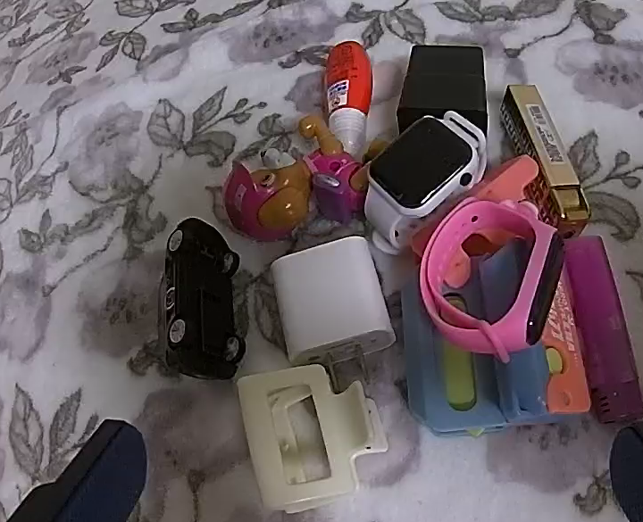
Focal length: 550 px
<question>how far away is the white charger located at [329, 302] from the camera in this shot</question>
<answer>213 millimeters or so.</answer>
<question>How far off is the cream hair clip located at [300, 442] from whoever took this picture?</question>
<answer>It's roughly 196 millimeters from the lens.</answer>
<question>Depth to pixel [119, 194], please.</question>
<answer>306 millimeters or so.</answer>
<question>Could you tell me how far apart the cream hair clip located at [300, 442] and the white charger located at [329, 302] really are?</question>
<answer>Roughly 55 millimeters in a straight line.</answer>
